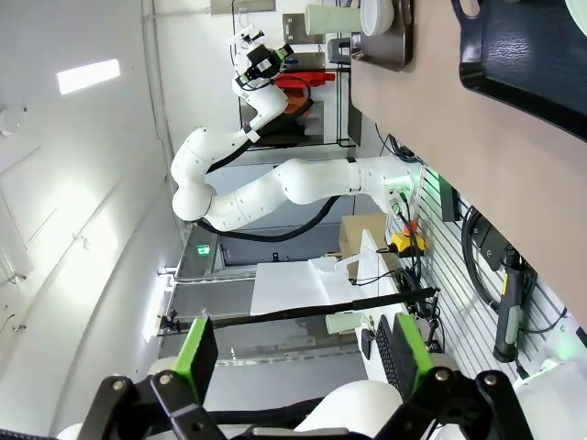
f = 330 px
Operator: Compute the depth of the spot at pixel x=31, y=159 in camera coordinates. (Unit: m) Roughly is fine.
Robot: Around 1.56m.
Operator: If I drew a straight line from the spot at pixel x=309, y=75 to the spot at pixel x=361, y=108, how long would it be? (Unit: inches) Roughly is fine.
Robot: Around 136in.
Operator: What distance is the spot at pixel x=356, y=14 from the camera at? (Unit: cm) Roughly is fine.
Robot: Around 72cm.
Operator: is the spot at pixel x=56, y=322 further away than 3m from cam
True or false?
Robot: False.
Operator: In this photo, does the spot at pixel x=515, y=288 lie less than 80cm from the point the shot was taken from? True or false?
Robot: True.
